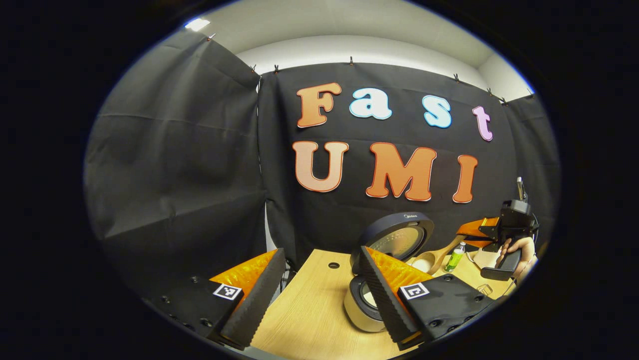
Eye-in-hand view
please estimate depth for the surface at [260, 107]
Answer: 97.8 centimeters
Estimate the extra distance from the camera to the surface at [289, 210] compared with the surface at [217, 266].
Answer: 52.3 centimeters
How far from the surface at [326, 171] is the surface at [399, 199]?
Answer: 44.6 centimeters
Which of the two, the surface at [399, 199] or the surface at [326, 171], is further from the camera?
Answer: the surface at [326, 171]
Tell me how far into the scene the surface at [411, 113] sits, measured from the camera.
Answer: 72.8 centimeters
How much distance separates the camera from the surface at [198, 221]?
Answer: 51.6 centimeters
